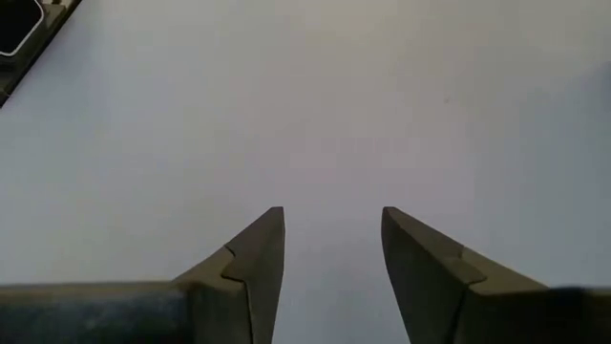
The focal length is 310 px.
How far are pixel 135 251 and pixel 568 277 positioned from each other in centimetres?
20.0

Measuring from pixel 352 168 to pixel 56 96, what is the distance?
18.5cm

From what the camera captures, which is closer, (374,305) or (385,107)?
(374,305)

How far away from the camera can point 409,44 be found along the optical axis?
0.686 feet

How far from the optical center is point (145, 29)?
21.8 centimetres

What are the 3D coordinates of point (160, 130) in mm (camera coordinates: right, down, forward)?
(-82, -23, 178)

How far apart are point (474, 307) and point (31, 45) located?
25.6cm

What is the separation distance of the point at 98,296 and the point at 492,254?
158 millimetres

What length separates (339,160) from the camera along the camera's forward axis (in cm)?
16.8

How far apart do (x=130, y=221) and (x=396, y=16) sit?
215 millimetres

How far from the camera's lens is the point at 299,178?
0.163m

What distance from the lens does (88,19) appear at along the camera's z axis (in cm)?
22.4

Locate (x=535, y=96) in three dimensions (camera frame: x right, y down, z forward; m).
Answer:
(0.141, -0.046, 0.189)

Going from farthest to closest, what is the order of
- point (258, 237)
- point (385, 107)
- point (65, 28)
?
point (65, 28) → point (385, 107) → point (258, 237)

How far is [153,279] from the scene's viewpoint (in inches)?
5.51

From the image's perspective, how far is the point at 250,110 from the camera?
18.4 centimetres

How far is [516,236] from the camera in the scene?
0.488ft

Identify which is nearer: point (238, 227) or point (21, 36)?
point (238, 227)

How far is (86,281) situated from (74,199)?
0.044 metres

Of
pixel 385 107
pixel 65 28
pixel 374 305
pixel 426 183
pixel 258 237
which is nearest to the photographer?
pixel 258 237

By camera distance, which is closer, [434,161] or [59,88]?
[434,161]

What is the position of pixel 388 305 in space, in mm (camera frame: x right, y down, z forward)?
(36, 58, 135)

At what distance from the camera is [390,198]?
0.158 metres
